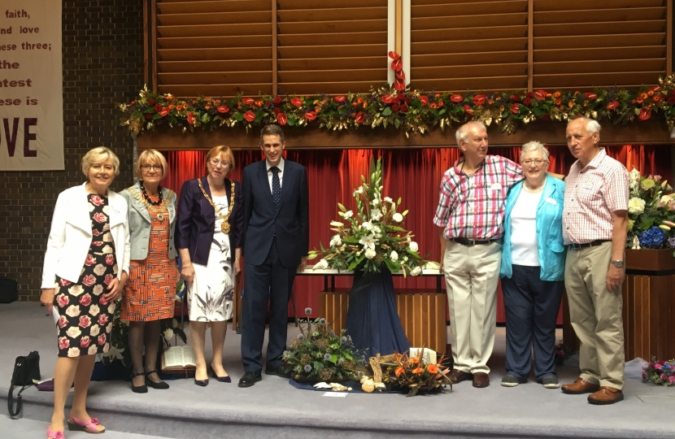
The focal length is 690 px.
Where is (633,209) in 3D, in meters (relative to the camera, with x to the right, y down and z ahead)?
(1.98, -0.07, 4.64)

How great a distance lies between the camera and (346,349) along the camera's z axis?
441 cm

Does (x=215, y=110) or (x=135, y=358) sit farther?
(x=215, y=110)

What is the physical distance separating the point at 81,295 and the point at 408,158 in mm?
3726

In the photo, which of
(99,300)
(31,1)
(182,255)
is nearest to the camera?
(99,300)

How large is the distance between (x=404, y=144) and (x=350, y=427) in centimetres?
301

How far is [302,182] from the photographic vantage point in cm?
454

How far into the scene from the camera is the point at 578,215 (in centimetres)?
397

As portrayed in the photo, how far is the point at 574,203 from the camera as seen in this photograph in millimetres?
4004

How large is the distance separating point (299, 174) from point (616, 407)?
2340mm

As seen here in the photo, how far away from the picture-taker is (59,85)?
26.5 ft

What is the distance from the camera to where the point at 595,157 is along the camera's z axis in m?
4.00

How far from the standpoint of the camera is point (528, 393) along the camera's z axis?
4.11 m

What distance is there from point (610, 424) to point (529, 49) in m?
3.43

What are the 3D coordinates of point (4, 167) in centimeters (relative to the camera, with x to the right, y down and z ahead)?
(-400, -62, 833)

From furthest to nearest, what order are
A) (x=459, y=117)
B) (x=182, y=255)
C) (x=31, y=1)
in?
(x=31, y=1) → (x=459, y=117) → (x=182, y=255)

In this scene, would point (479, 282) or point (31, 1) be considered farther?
point (31, 1)

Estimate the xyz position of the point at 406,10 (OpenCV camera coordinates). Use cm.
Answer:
(60, -182, 605)

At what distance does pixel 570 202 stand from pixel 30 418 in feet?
11.4

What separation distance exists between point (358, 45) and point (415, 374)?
320 cm

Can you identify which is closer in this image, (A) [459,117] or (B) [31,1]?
(A) [459,117]

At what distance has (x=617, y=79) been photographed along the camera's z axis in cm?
579

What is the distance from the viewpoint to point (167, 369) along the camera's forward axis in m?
4.48
